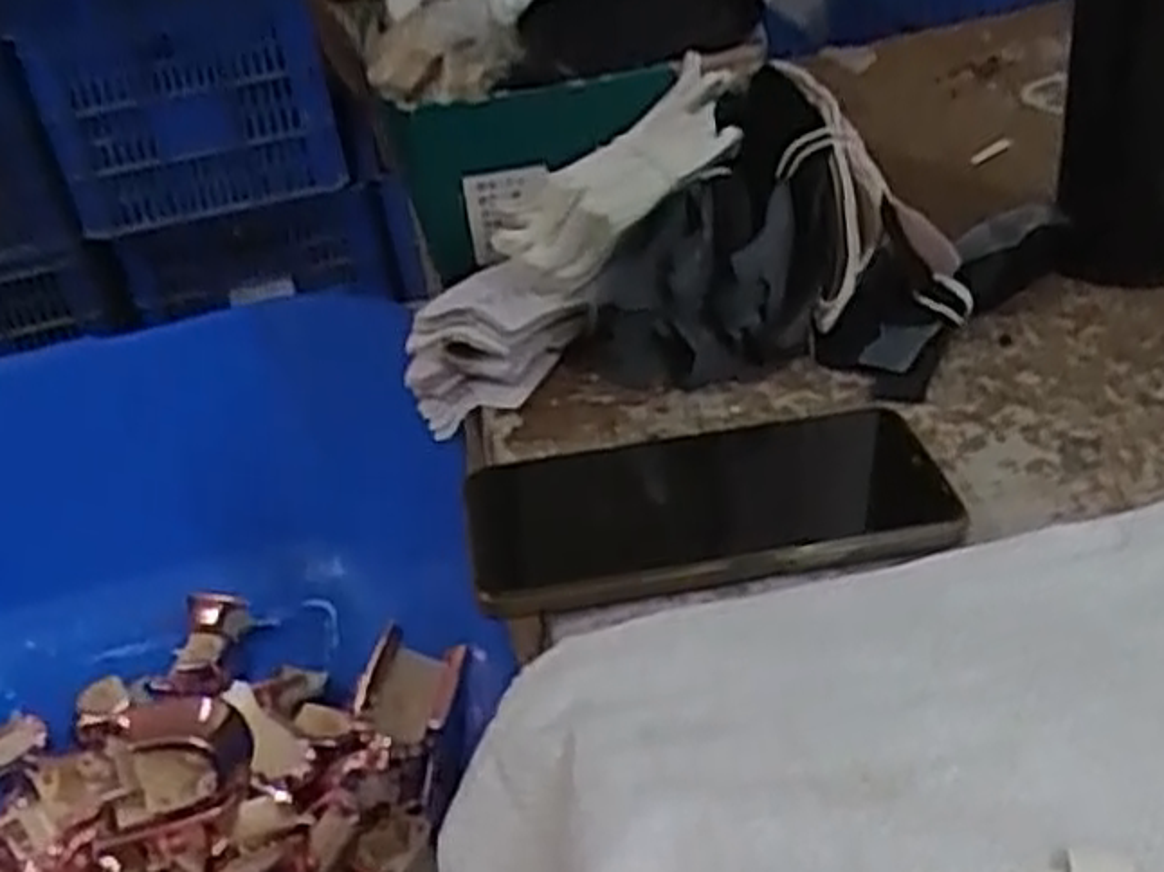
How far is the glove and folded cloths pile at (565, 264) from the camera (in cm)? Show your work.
Edges: (722, 70), (427, 428)
Actual size ≈ 20.1 cm
Size in the image = √((722 − 427)² + (428 − 70)²) = 464 px
Focal length ≈ 1230 px
Depth = focal length × actual size ÷ size in the image = 1230 × 20.1 ÷ 464 = 53.3 cm
